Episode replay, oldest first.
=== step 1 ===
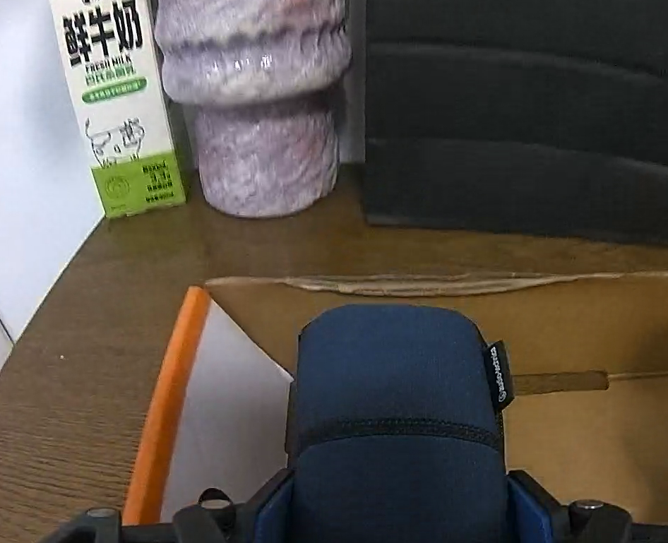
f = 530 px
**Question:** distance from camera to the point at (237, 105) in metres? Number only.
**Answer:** 0.32

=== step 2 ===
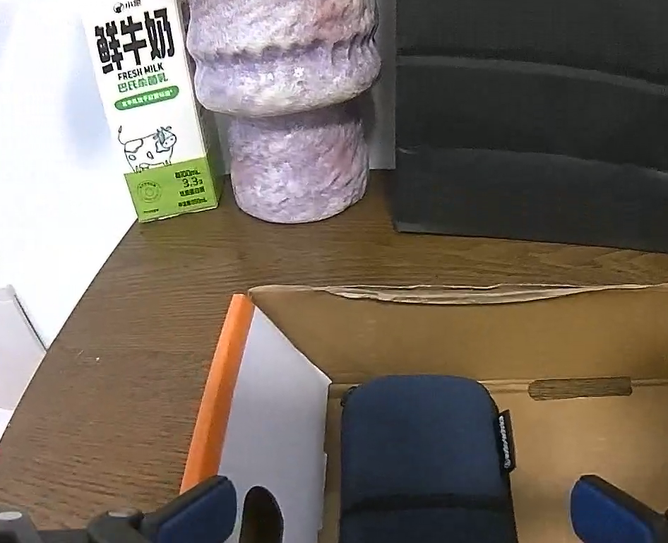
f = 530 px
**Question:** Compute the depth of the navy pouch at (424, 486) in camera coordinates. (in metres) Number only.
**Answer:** 0.19

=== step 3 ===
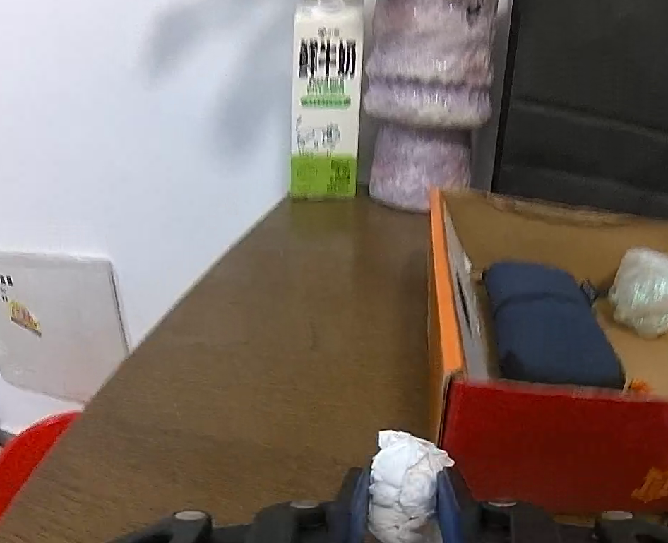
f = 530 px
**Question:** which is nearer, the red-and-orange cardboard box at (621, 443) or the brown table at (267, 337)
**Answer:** red-and-orange cardboard box

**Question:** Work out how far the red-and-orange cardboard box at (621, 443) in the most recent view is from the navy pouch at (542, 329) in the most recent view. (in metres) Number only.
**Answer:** 0.12

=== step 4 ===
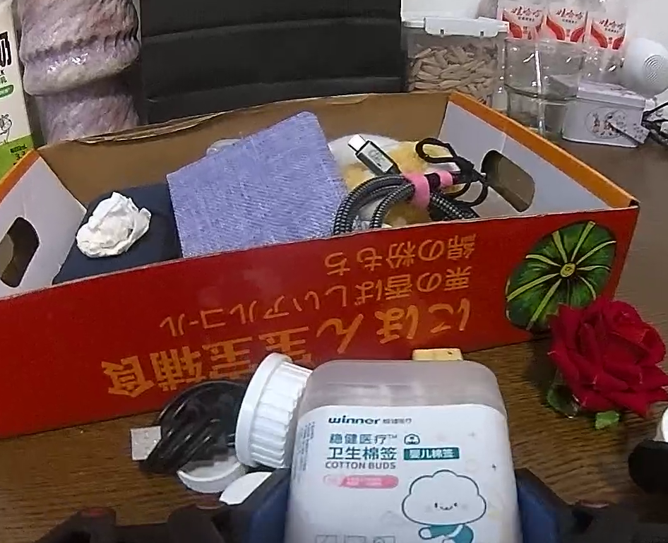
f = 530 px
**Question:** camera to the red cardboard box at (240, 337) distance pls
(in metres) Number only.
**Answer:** 0.20

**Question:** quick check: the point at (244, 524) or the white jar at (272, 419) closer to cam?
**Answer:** point at (244, 524)

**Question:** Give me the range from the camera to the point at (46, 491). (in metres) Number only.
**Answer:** 0.18

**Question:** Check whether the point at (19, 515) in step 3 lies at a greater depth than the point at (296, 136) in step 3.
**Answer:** no

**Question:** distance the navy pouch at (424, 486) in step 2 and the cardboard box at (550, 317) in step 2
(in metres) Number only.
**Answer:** 0.10

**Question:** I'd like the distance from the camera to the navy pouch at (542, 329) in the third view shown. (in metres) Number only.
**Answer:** 0.28

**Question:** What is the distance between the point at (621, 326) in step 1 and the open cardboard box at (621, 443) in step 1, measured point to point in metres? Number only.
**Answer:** 0.06

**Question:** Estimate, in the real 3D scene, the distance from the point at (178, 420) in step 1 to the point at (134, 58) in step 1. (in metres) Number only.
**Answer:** 0.28

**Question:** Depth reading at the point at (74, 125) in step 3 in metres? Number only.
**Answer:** 0.74

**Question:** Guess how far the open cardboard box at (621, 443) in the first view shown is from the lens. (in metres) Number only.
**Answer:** 0.21

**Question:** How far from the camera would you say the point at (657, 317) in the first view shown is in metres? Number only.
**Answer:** 0.22

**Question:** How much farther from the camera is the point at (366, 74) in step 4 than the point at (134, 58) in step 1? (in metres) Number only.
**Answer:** 0.17

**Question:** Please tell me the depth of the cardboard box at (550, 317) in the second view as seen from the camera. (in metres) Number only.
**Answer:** 0.22

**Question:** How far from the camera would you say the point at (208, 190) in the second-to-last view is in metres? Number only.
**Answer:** 0.73

